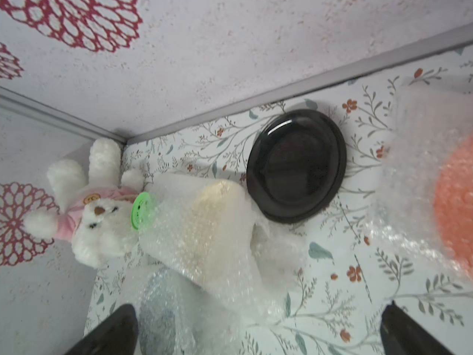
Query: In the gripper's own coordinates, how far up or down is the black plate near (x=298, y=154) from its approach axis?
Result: It's 4.1 centimeters down in the gripper's frame.
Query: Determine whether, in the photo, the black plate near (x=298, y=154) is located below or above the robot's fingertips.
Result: The black plate near (x=298, y=154) appears above the robot's fingertips in the photo.
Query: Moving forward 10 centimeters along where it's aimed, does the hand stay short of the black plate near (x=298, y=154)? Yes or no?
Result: yes
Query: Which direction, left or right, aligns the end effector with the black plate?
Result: I'd say right.
